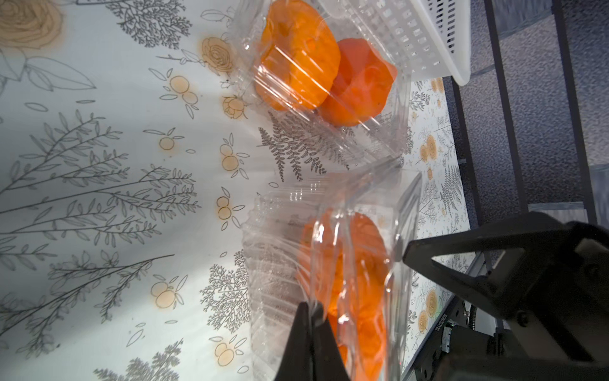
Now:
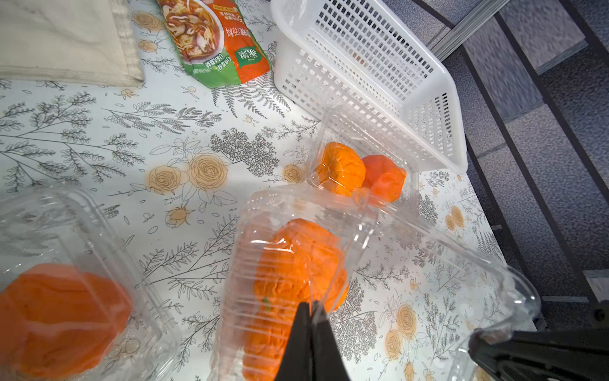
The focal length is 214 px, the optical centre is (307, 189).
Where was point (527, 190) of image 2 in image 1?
[502, 122]
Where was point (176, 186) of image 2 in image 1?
out of view
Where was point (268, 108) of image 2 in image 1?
out of view
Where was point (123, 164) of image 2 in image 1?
out of view
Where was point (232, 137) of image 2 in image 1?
out of view
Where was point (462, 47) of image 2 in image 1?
out of view
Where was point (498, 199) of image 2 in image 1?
[470, 132]
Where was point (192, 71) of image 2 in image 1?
out of view
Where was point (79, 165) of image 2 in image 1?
out of view
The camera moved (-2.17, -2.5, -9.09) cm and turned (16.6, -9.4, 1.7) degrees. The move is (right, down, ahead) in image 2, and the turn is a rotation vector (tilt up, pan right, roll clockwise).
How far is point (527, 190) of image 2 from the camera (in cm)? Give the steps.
Same point in image 1: (502, 122)
Lens distortion: small
Without the rotation = (502, 122) rotated by (-16.6, 9.4, -1.7) degrees = (562, 173)
Parallax in x = 562 - 527 = 35 px
Pixels from centre = 562 - 307 = 255 px
Depth = (focal length · move right - pixels from centre · move ahead) / parallax = (214 · (-2.17) - 255 · (-9.09)) / 35 = (-464.38 - (-2317.95)) / 35 = 1853.57 / 35 = 53.0 cm
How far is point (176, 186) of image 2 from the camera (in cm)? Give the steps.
Same point in image 1: out of view, so can't triangulate
Depth by eye ≈ 21.7 cm
